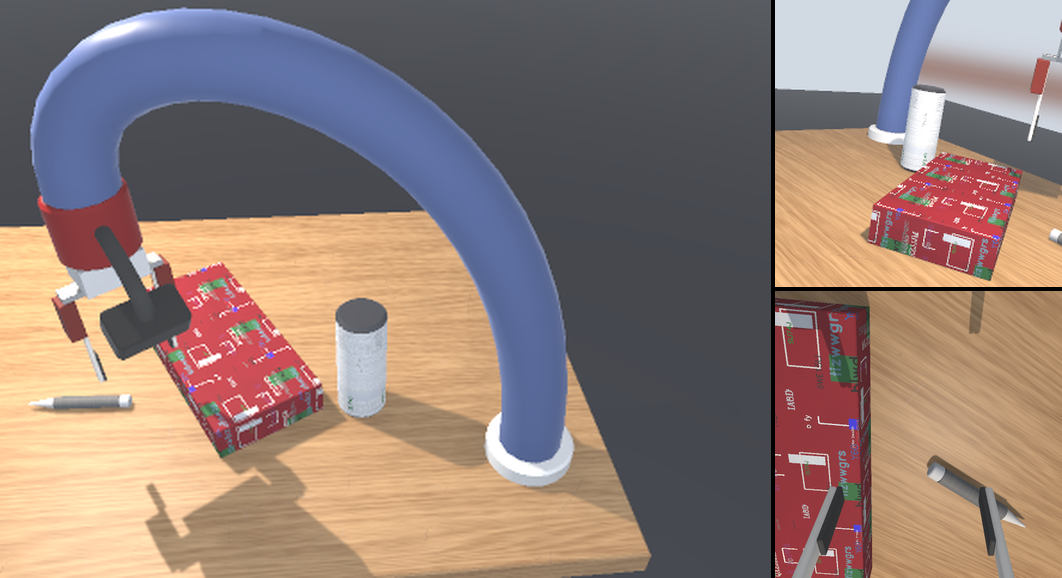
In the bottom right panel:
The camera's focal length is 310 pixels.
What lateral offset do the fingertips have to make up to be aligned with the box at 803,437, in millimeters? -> Left: 77 millimeters.
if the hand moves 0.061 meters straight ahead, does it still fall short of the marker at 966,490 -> Yes.
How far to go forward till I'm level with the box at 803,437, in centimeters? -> Approx. 6 centimeters.
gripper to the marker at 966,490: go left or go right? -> Right.
